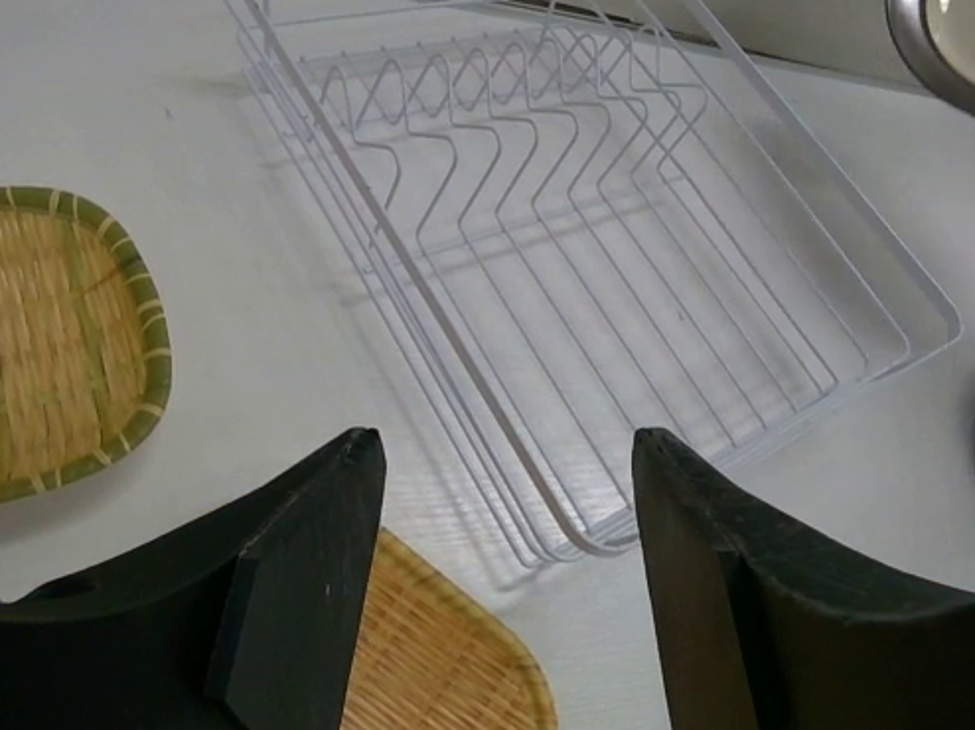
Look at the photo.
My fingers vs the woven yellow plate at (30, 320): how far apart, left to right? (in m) 0.245 m to the left
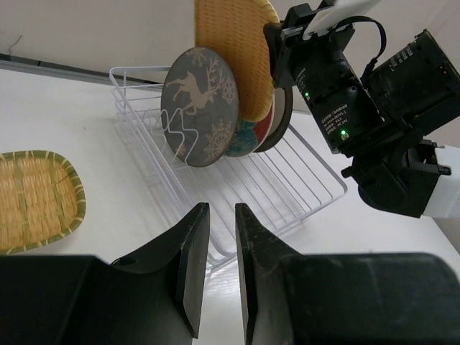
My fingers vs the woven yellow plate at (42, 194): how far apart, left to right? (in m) 0.278 m to the left
